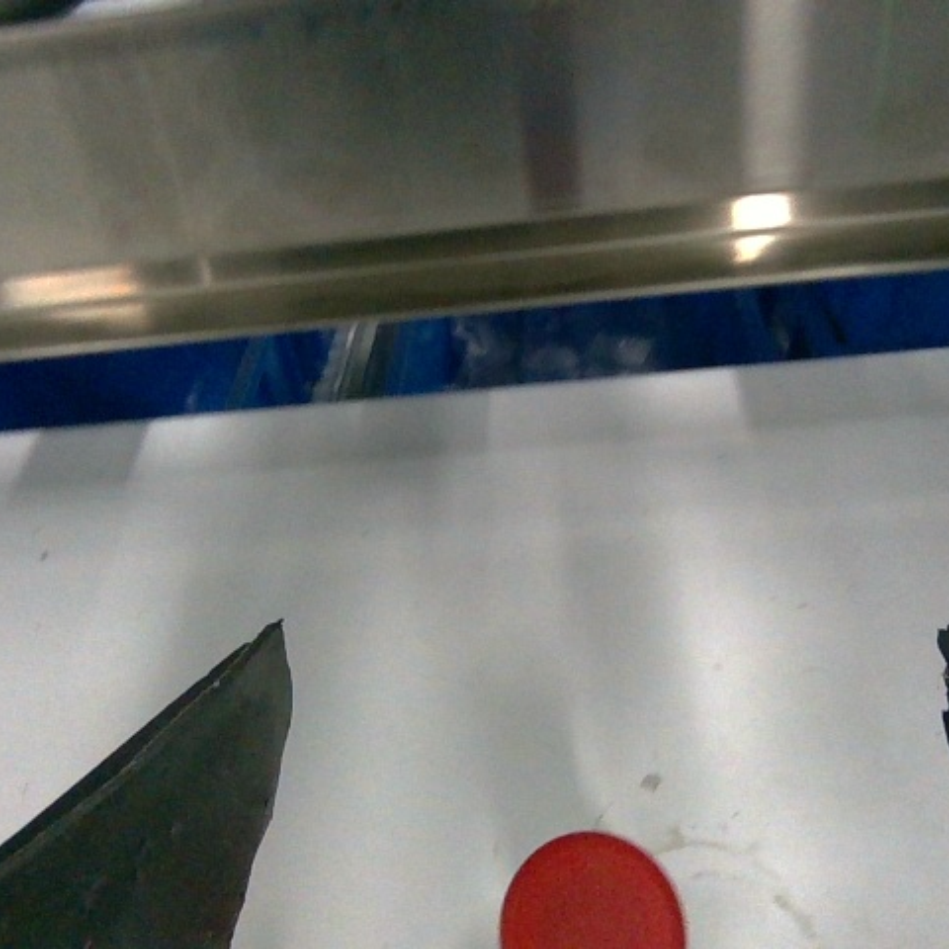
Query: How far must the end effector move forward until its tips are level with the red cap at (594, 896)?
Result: 2.5 centimeters.
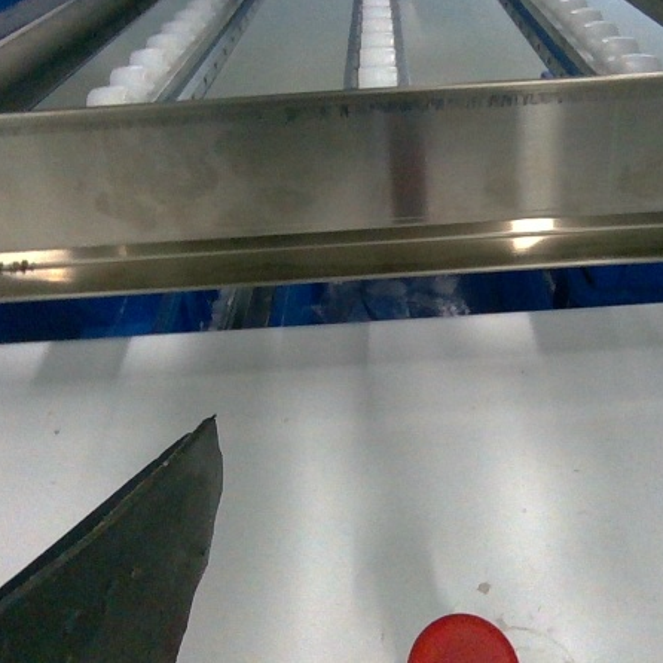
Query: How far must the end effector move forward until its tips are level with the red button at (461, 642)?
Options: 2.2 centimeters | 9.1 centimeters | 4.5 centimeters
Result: 4.5 centimeters
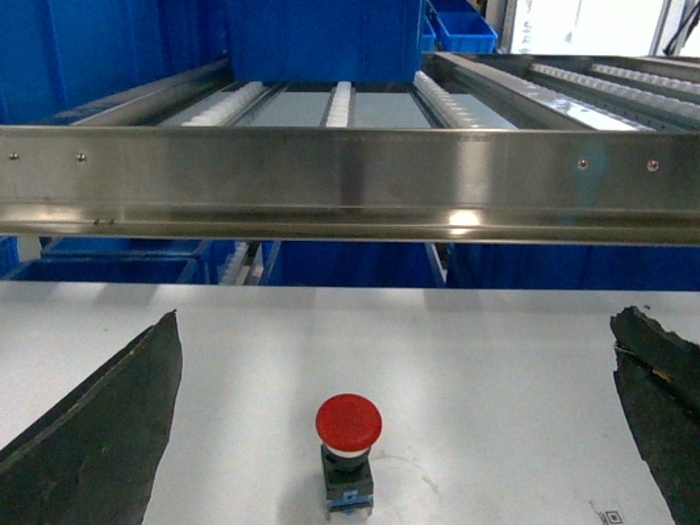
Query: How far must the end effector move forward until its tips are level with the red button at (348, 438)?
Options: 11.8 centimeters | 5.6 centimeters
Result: 11.8 centimeters
